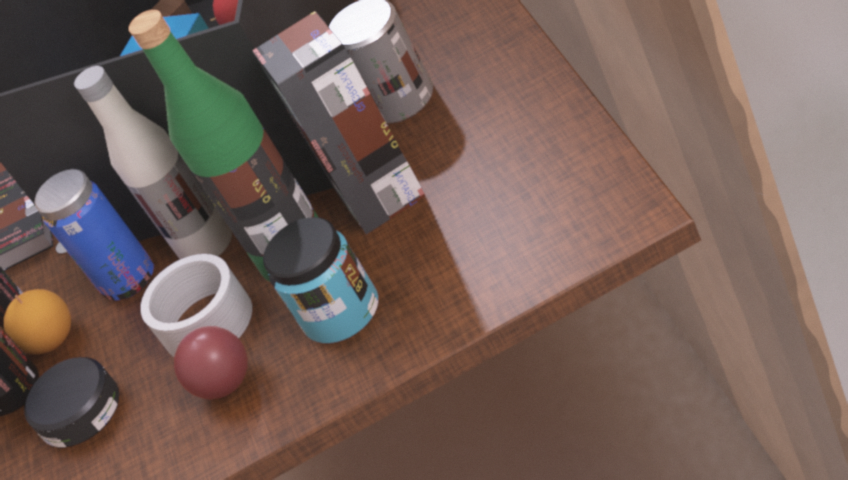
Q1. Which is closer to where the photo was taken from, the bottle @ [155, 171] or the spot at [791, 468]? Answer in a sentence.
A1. The bottle @ [155, 171] and the spot at [791, 468] differ in depth, and the closer of them is the bottle @ [155, 171].

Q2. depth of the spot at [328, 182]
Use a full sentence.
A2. The distance from the camera to the spot at [328, 182] comes out to 1.57 m.

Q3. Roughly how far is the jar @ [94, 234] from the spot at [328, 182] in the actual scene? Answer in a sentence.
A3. The straight-line distance between the jar @ [94, 234] and the spot at [328, 182] is 0.23 m.

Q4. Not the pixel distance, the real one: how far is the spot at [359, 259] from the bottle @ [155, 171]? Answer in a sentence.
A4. The actual distance between the spot at [359, 259] and the bottle @ [155, 171] is close to 0.21 m.

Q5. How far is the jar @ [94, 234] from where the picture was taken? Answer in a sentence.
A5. The distance from the camera to the jar @ [94, 234] is 1.52 m.

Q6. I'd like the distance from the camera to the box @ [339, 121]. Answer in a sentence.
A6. The box @ [339, 121] has a depth from the camera of 1.43 m.

